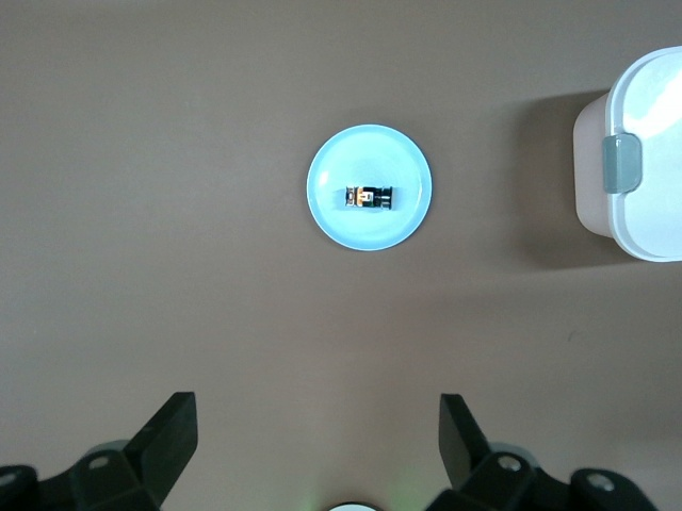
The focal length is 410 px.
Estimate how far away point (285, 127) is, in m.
0.63
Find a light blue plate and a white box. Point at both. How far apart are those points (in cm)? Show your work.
Light blue plate: pixel (341, 160), depth ≈ 62.2 cm
White box: pixel (649, 202), depth ≈ 46.8 cm
Difference across the image ≈ 36.3 cm
Depth difference = 62.2 - 46.8 = 15.4 cm
Straight-line distance = √(difference across the image² + depth difference²) = √(36.3² + 15.4²) = 39.4 cm
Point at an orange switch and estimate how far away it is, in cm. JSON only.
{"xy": [370, 197], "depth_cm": 60.2}
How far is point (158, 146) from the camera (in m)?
0.64
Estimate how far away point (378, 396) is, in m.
0.68
